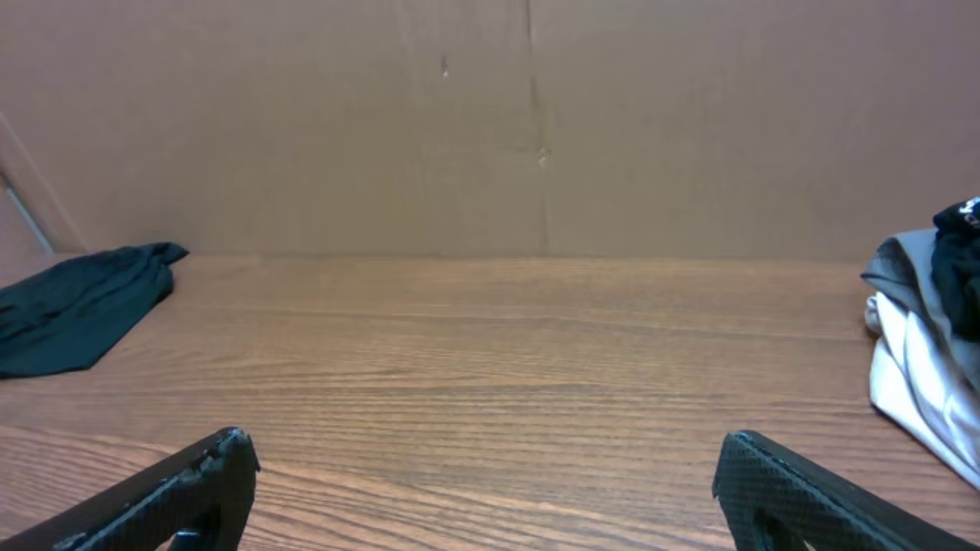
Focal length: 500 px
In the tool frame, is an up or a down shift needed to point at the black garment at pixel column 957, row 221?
Down.

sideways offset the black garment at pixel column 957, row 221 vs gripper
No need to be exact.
Right 33 cm.

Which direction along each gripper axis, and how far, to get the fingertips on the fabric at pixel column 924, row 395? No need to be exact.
Right 28 cm, down 13 cm and forward 19 cm.

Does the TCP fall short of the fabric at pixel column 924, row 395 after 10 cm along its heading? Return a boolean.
True

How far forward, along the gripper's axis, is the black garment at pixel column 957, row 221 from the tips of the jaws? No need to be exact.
26 cm.

